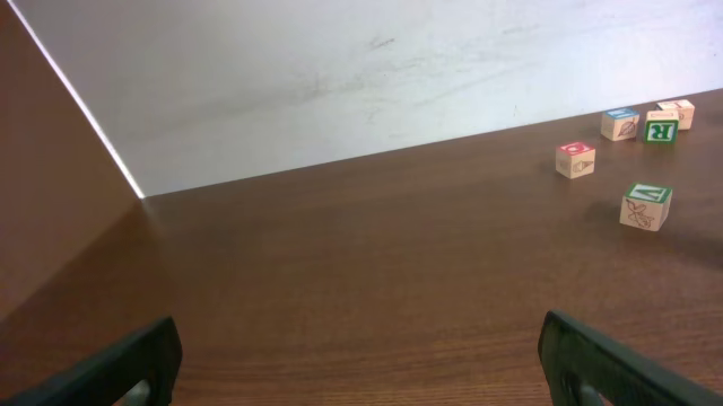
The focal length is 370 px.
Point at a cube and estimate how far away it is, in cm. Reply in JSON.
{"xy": [646, 199], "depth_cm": 32.0}
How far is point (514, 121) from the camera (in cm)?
58.9
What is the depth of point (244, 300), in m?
0.381
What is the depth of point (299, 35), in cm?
55.1
